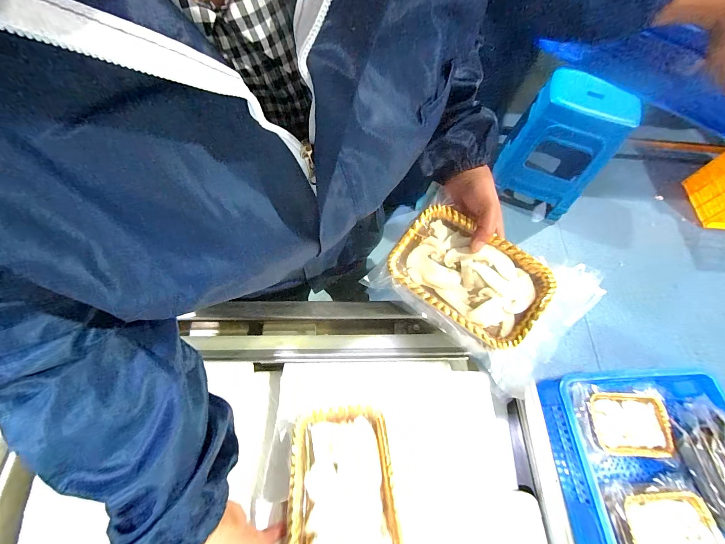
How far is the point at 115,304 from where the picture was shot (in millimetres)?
176

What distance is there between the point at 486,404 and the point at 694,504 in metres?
0.566

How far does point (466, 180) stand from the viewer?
40.7 cm

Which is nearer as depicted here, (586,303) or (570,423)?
(586,303)

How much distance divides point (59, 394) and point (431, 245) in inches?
14.84

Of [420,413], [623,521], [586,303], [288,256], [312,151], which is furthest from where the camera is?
[623,521]

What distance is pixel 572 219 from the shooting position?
5.657 ft

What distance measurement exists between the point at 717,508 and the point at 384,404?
2.288ft

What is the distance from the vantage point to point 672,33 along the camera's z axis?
1.420ft

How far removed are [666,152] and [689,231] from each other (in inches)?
21.58

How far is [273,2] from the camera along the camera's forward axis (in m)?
0.128

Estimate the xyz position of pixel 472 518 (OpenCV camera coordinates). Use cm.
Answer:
(15.6, 35.0, 44.2)

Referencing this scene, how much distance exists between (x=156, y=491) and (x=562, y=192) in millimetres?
1819

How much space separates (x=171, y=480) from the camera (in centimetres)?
23.9

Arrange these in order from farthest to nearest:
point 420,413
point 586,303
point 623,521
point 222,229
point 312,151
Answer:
point 623,521 > point 420,413 > point 586,303 > point 222,229 > point 312,151

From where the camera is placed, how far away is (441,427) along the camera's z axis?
493 mm

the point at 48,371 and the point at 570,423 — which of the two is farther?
the point at 570,423

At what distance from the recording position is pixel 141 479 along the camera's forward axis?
230mm

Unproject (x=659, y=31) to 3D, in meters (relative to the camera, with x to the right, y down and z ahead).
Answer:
(0.421, -0.341, 0.441)

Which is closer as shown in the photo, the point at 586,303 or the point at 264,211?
the point at 264,211

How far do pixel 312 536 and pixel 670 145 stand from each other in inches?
105.97

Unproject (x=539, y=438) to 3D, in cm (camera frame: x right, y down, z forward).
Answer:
(24.1, 22.7, 42.4)

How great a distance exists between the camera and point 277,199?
0.588 ft
